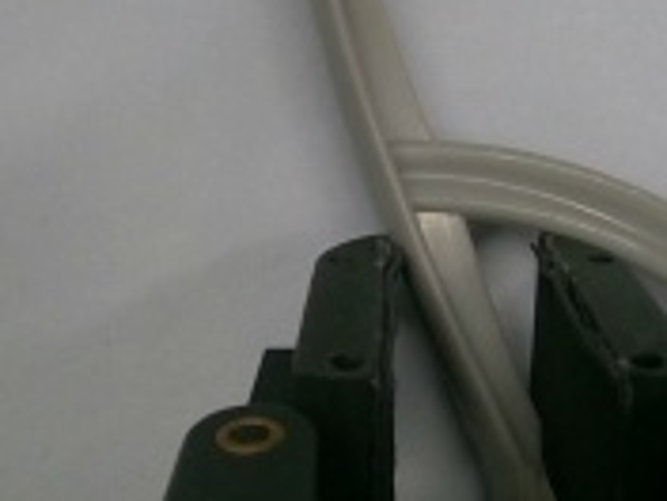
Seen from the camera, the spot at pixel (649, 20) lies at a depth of 11.8 cm.
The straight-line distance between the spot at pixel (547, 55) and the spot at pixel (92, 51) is 6.6 cm.
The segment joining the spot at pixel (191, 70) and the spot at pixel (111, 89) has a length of 1.2 cm.
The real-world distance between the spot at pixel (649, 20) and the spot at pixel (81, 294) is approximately 9.0 cm.
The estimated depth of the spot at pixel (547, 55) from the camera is 11.7 cm.
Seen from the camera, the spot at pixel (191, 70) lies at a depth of 12.0 cm.
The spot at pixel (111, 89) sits 12.0 cm from the camera.
